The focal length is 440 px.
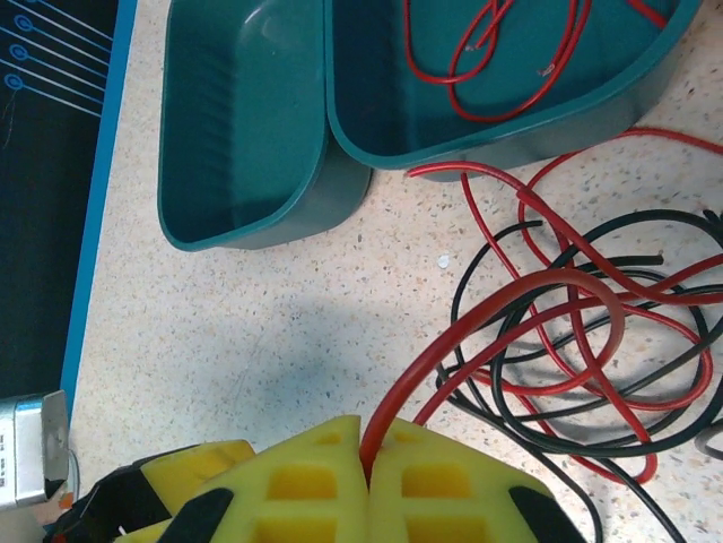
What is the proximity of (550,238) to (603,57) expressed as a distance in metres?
0.092

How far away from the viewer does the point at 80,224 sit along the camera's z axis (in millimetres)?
577

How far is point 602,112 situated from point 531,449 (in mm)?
146

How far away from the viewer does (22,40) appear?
1.717 feet

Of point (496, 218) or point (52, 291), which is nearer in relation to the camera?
point (496, 218)

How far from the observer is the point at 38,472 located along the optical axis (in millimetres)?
175

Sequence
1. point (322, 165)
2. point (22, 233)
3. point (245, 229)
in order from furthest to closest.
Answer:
point (22, 233) > point (245, 229) > point (322, 165)

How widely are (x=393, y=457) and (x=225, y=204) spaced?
1.062 ft

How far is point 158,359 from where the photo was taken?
16.33 inches

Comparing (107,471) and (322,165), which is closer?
(322,165)

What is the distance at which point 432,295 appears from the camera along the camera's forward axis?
0.257 meters

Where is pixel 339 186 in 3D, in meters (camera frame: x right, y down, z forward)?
(-0.014, -0.053, 0.259)

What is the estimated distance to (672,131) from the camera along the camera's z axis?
0.639ft

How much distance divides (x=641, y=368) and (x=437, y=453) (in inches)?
6.36

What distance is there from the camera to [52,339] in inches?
21.81

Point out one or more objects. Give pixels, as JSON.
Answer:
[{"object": "red cable", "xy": [464, 324]}]

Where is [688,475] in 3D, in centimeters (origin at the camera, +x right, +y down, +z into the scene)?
(13.2, 8.1, 17.8)

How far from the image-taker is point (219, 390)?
1.170 feet
